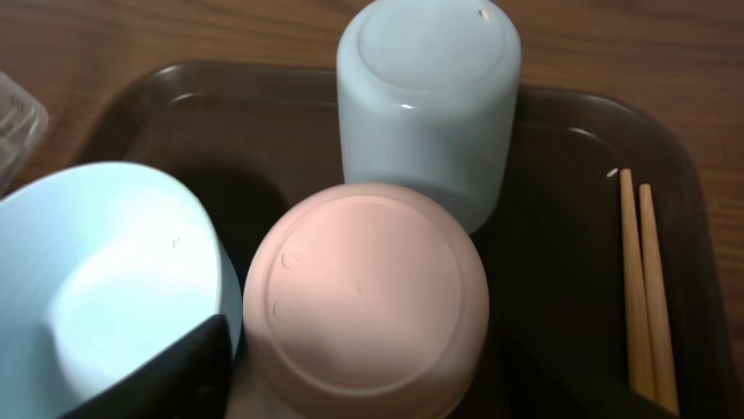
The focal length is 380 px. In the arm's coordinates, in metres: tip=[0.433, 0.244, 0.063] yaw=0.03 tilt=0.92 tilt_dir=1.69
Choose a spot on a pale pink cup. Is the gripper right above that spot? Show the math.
Pale pink cup: pixel (365, 302)
Going straight down, the gripper lands at: (367, 346)
Error right in the picture ~ 0.002 m
Error up in the picture ~ 0.007 m
Picture right, in the arm's axes = (cos(yaw), sin(yaw)) = (cos(0.03), sin(0.03)) = (1.000, 0.030)
Picture up, in the arm's axes = (-sin(yaw), cos(yaw)) = (-0.030, 1.000)
Move = error right * picture right + error up * picture up = 0.002 * (1.000, 0.030) + 0.007 * (-0.030, 1.000) = (0.002, 0.007) m
New position = tip + move = (0.433, 0.244) + (0.002, 0.007) = (0.435, 0.251) m
Length of the move = sqrt(0.002**2 + 0.007**2) = 0.007 m
Lined up (within 0.02 m)? 0.007 < 0.02, so yes
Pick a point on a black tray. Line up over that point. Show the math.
Black tray: pixel (230, 123)
Going straight down, the gripper lands at: (367, 346)
Error right in the picture ~ -0.087 m
Error up in the picture ~ 0.131 m
Picture right, in the arm's axes = (cos(yaw), sin(yaw)) = (cos(0.03), sin(0.03)) = (1.000, 0.030)
Picture up, in the arm's axes = (-sin(yaw), cos(yaw)) = (-0.030, 1.000)
Move = error right * picture right + error up * picture up = -0.087 * (1.000, 0.030) + 0.131 * (-0.030, 1.000) = (-0.091, 0.128) m
New position = tip + move = (0.433, 0.244) + (-0.091, 0.128) = (0.342, 0.372) m
Length of the move = sqrt((-0.091)**2 + 0.128**2) = 0.157 m
Lined up before moving (within 0.02 m)? 0.157 >= 0.02, so no
